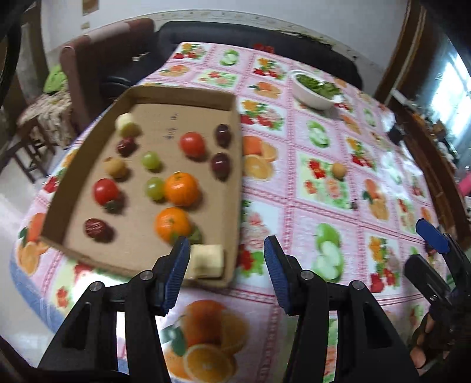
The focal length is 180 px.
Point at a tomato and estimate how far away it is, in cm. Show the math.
Position in the image: (192, 143)
Opposite edges: (179, 145), (205, 145)
Size in the image = 205 - 179 = 26 px
Actual size ≈ 3.2 cm
Distance from the camera = focal length · actual size / size in the image = 180 · 3.2 / 26 = 22.2 cm
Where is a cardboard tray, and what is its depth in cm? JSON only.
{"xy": [165, 112], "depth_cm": 28.5}
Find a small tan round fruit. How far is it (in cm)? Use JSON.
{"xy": [115, 166], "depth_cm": 18.5}
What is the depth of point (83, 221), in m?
0.163
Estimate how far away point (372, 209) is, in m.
0.236
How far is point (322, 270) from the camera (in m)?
0.175
